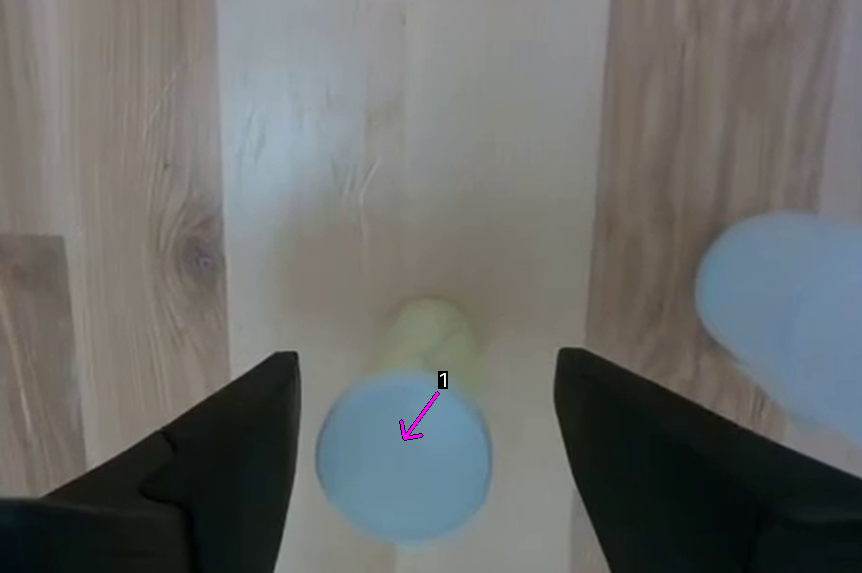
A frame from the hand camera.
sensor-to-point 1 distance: 90mm
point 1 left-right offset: Left: 5mm
